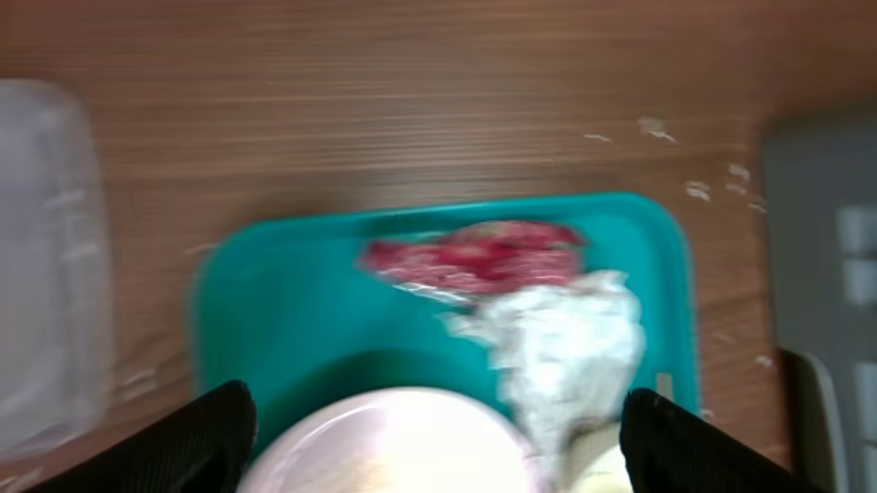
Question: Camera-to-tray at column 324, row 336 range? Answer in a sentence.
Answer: It's 26.4 cm away.

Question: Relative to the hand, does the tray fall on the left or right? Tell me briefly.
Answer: left

